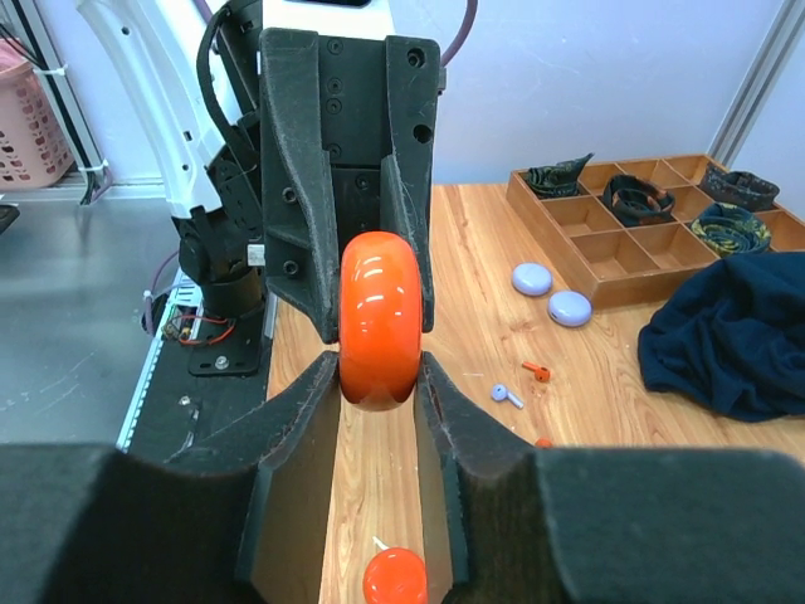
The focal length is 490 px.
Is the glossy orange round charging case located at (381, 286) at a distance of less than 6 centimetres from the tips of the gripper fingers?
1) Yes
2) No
1) Yes

